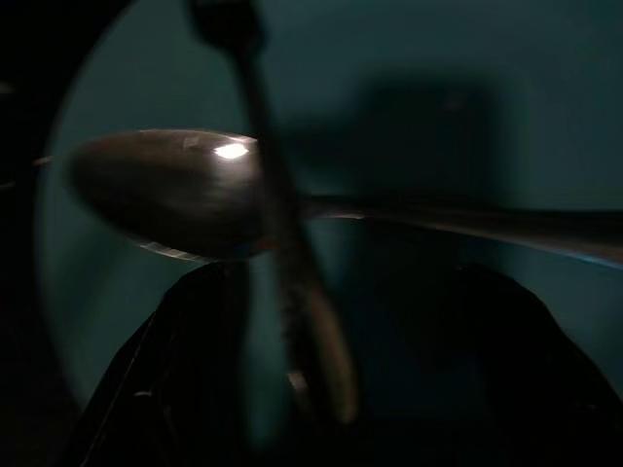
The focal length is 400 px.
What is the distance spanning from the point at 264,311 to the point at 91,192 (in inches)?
2.42

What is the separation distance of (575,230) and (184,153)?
0.098m

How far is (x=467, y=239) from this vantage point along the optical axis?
9.7 cm

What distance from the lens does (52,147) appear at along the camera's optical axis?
0.395 feet

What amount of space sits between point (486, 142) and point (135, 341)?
0.320 ft

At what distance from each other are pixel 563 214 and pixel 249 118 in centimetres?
8.3

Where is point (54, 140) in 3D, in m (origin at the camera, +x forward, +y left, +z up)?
(0.120, 0.076, 0.027)

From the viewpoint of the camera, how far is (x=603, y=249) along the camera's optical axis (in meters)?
0.086

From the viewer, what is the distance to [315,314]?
0.290 feet

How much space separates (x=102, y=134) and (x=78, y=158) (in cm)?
1.0

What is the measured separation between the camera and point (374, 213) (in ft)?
0.340

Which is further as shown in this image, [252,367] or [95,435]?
[252,367]

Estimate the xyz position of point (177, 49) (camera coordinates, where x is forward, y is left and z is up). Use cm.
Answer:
(12.3, 4.0, 5.6)

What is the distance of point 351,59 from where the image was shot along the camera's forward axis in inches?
4.60

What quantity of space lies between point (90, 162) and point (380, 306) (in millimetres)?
93

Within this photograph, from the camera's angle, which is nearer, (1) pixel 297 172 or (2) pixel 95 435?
(2) pixel 95 435

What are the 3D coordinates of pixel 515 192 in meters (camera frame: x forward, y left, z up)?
(0.104, -0.055, 0.010)

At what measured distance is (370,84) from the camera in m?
0.115

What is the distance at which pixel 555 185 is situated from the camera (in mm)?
102

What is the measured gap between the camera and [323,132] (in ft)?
0.380

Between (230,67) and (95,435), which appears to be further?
(230,67)
